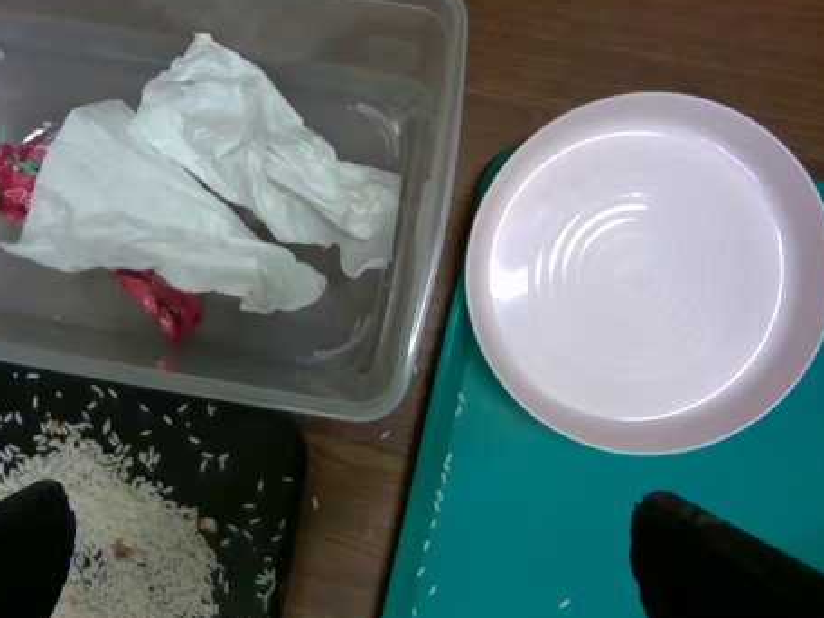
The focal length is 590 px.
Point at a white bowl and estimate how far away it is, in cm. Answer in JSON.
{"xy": [653, 252], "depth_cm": 32.2}
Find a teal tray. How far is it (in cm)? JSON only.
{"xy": [524, 552], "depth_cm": 32.1}
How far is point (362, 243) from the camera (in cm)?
31.0
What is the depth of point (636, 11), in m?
0.342
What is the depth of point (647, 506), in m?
0.093
